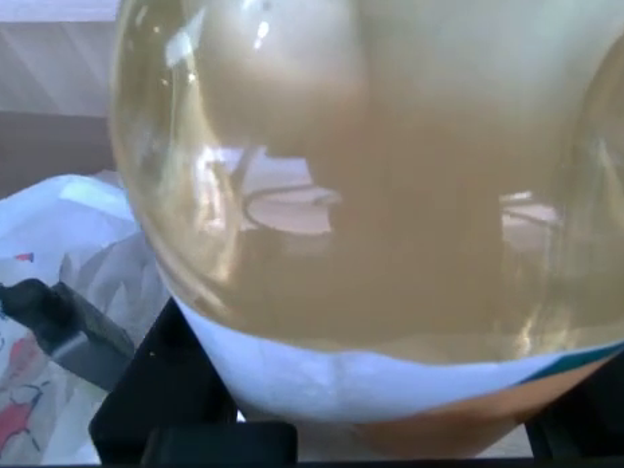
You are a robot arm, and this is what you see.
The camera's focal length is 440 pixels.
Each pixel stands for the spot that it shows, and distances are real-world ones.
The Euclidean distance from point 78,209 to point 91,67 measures 26 cm.
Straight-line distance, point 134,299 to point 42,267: 10 cm.
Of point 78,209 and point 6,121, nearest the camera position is point 78,209.
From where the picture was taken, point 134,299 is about 47 cm away.
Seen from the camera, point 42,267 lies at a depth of 45 cm.
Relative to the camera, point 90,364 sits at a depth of 36 cm.
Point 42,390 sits 42 cm from the camera.
